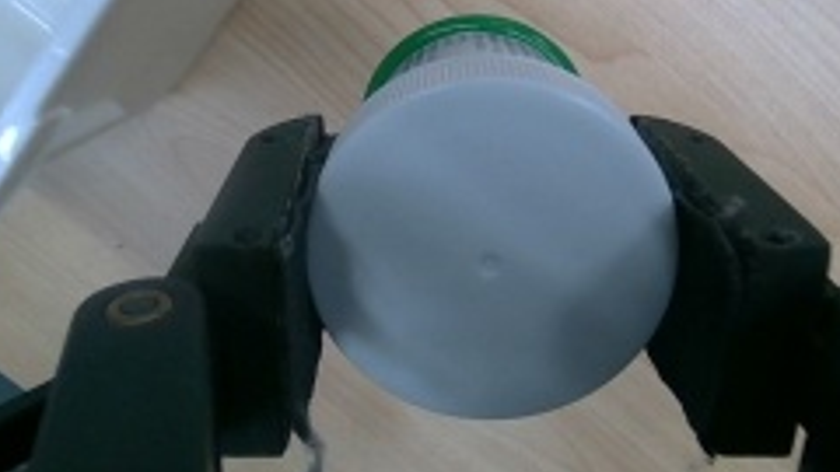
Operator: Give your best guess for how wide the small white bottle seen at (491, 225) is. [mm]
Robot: 42 mm
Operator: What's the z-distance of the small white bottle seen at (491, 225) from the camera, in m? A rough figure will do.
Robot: 0.08 m
